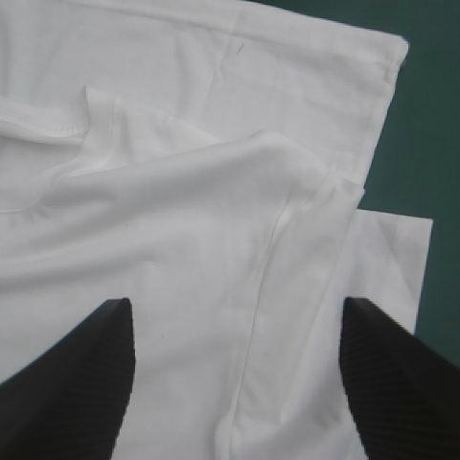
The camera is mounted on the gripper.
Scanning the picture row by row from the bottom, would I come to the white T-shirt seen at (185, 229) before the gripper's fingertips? No.
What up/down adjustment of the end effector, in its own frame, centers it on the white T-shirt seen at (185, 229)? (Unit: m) Go 0.058 meters down.
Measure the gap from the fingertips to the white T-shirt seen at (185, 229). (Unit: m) Something like 0.211 meters.
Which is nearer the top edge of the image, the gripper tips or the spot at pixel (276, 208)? The spot at pixel (276, 208) is nearer the top of the image than the gripper tips.
